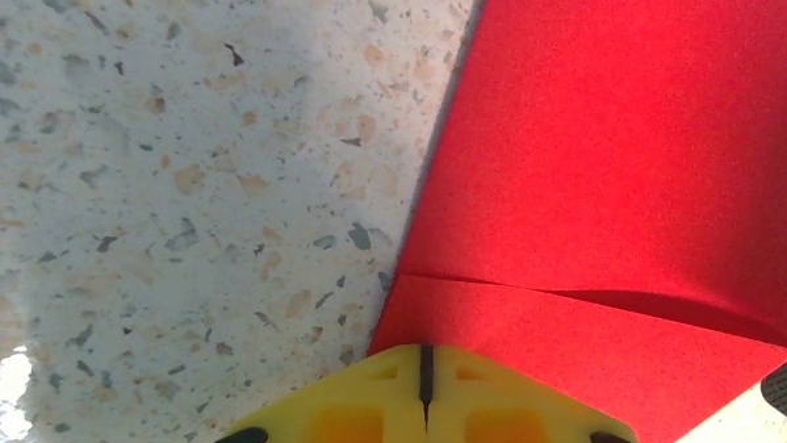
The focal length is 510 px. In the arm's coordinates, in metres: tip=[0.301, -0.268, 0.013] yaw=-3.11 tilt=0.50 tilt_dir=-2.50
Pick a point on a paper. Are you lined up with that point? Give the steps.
Paper: at (631, 108)
Spot straight below the gripper: (422, 367)
Gap right in the image ≈ 0.045 m
Gap up in the image ≈ 0.047 m
Image right, in the arm's axes = (cos(yaw), sin(yaw)) = (cos(-3.11), sin(-3.11)) = (-1.000, -0.032)
Image up, in the arm's axes = (-sin(yaw), cos(yaw)) = (0.032, -1.000)
Move = gap right × image right + gap up × image up = 0.045 × (-1.000, -0.032) + 0.047 × (0.032, -1.000) = (-0.043, -0.048) m
Target = tip + move = (0.301, -0.268) + (-0.043, -0.048) = (0.258, -0.316) m
Length of the move = √((-0.043)² + (-0.048)²) = 0.064 m
Lined up (within 0.02 m)? 0.064 ≥ 0.02, so no
